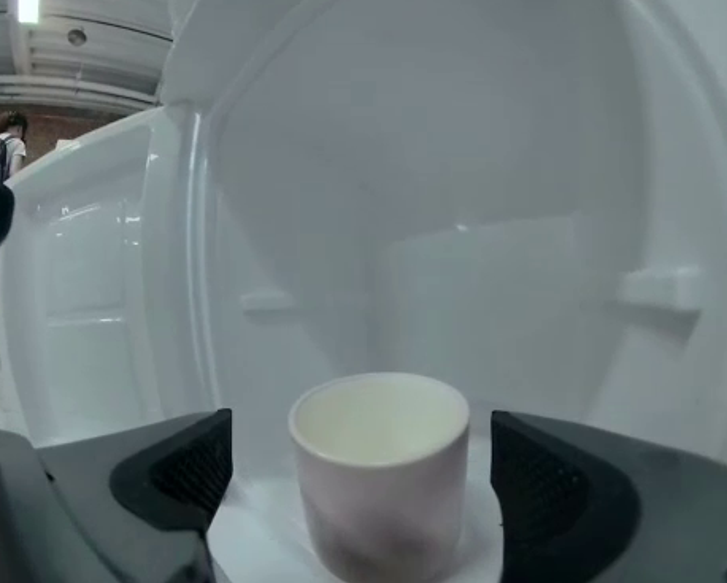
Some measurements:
Prompt: Answer this for the image: point (523, 226) closer to the camera than point (362, 339)? (Y/N)
Response: Y

Prompt: Answer this for the image: point (289, 391) closer to the camera than point (380, 234)? (Y/N)
Response: Y

Prompt: what's the real distance point (380, 234) to point (362, 339)
Response: ~11.4 cm

Prompt: Check: point (411, 231) nearer than 14 cm to camera? (Y/N)
Response: N

Prompt: what depth is point (429, 205) at
Response: ~21.4 cm

Prompt: Check: point (337, 316) nearer than 9 cm to camera? (Y/N)
Response: N

